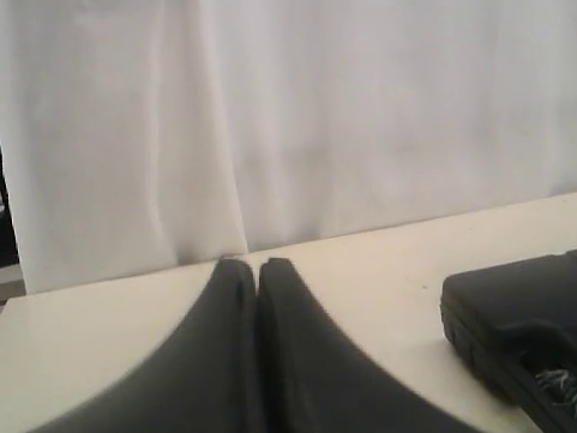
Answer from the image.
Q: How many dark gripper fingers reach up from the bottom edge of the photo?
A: Two
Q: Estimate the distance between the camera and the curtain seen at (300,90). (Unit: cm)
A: 65.6
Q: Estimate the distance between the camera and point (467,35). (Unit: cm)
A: 67.0
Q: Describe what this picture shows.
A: A dark gripper points over a pale, mostly empty tabletop with a black object at the right and a white curtain hanging behind.
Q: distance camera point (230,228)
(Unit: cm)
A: 69.8
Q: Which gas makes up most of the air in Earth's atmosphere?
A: Nitrogen
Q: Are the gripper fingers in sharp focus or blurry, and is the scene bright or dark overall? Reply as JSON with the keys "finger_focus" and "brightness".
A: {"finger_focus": "blurry", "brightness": "bright"}
